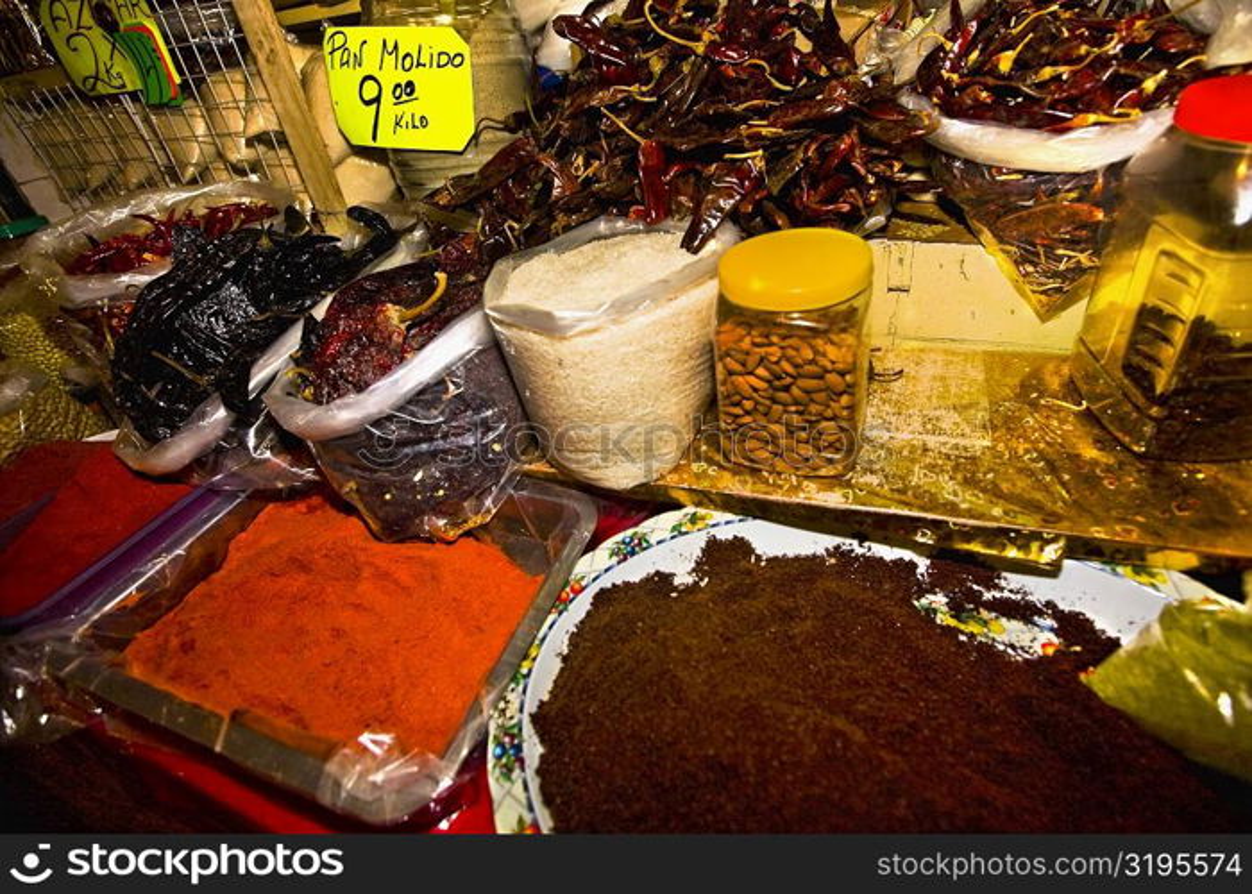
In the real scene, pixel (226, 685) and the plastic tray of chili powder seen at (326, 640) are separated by 2.4 inches, point to point.
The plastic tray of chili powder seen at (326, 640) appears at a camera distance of 19.4 inches.
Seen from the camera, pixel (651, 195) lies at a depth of 20.8 inches.
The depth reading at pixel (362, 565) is 20.9 inches.
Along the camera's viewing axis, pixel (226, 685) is 18.8 inches out.
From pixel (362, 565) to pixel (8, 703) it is 8.9 inches.
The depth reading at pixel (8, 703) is 19.5 inches.
